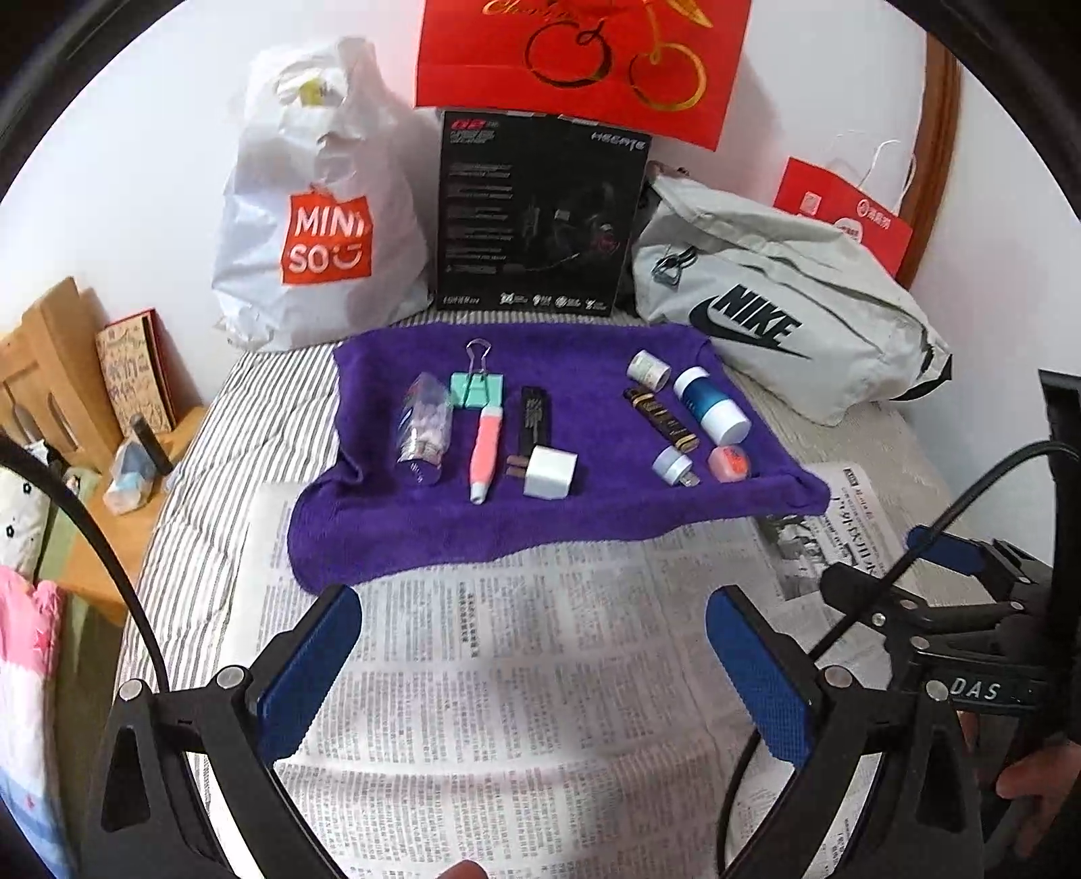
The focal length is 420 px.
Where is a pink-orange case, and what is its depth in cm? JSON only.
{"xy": [728, 464], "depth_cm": 29.9}
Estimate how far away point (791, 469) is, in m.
0.28
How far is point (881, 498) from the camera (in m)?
0.33
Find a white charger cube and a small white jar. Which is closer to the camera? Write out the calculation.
White charger cube: pixel (551, 473), depth ≈ 26.2 cm
Small white jar: pixel (648, 368), depth ≈ 36.2 cm
Depths: 26.2 < 36.2
Answer: white charger cube
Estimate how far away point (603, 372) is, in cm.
38.7
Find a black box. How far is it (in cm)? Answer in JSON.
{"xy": [533, 209], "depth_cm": 36.7}
